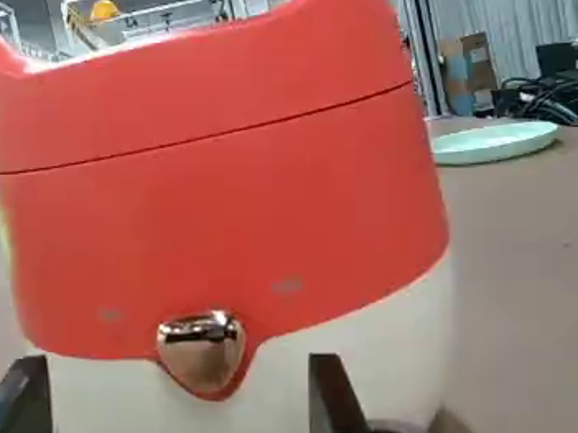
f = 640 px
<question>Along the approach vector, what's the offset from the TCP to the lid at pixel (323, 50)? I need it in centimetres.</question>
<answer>About 4.2 cm.</answer>
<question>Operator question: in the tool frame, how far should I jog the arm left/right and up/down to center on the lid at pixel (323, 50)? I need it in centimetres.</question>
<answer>4.0 cm right / 8.0 cm up.</answer>
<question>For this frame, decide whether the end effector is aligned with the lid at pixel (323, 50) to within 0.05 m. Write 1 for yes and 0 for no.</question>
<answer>0</answer>
